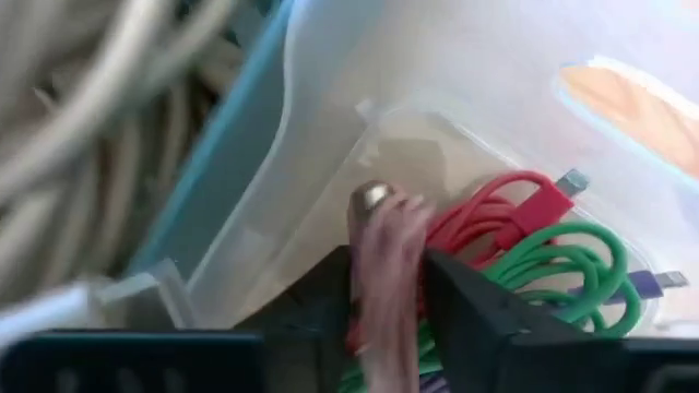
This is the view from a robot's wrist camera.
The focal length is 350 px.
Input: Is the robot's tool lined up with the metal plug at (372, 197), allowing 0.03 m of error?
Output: Yes
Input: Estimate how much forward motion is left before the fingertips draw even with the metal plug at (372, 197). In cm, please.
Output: The metal plug at (372, 197): 0.8 cm.
